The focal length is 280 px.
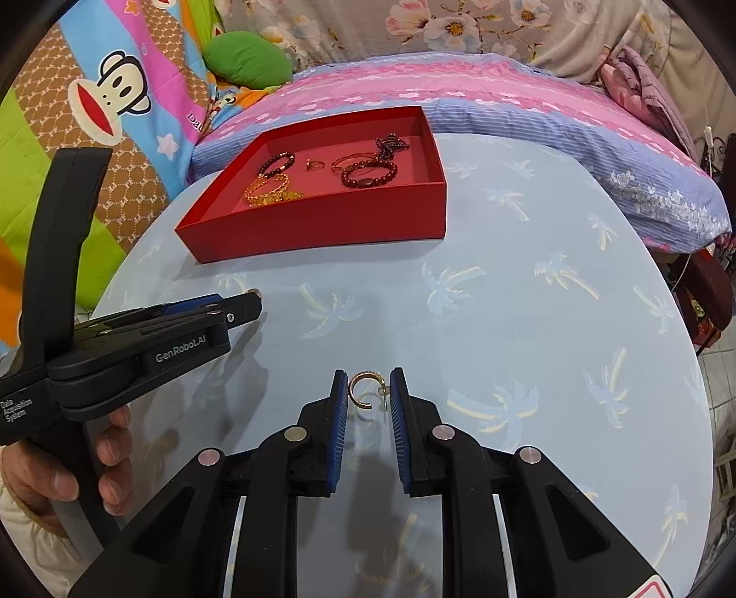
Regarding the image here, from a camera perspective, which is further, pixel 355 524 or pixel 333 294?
pixel 333 294

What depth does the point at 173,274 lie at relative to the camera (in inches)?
10.11

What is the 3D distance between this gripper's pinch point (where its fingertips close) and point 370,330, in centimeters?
5.4

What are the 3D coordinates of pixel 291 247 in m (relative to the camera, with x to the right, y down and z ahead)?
(-0.066, -0.052, 0.232)

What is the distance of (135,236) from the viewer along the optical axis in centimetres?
34.4

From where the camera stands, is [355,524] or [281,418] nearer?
[355,524]

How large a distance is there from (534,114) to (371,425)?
503 millimetres

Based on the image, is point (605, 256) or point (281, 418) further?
point (605, 256)

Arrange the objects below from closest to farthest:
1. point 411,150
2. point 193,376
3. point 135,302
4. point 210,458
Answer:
point 210,458 < point 193,376 < point 135,302 < point 411,150

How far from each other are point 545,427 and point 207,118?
81.1 centimetres

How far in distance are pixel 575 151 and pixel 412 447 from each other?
0.508 m

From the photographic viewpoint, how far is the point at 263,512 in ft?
0.158

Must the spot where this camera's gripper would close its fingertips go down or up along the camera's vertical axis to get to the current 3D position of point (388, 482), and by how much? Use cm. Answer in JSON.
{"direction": "down", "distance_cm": 5.0}

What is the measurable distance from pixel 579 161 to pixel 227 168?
1.737 ft

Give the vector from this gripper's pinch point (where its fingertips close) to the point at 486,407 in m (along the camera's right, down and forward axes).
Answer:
(0.061, 0.016, 0.008)

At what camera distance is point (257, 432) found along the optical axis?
0.149m

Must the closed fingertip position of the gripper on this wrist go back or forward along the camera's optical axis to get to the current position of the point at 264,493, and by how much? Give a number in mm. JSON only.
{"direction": "back", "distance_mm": 76}

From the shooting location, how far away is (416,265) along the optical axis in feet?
0.665

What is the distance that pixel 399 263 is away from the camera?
0.206 meters

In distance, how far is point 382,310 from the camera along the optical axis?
0.185 meters

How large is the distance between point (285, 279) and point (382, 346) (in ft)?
0.321

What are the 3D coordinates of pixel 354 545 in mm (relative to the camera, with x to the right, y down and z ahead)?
(-7, 117, 105)

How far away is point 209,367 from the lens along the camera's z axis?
0.181m

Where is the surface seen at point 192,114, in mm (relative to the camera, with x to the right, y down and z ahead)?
(-405, -445, 441)

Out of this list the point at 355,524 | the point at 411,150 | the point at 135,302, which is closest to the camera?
the point at 355,524

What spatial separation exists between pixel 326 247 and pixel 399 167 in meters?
0.147

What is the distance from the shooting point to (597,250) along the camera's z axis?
0.184 m
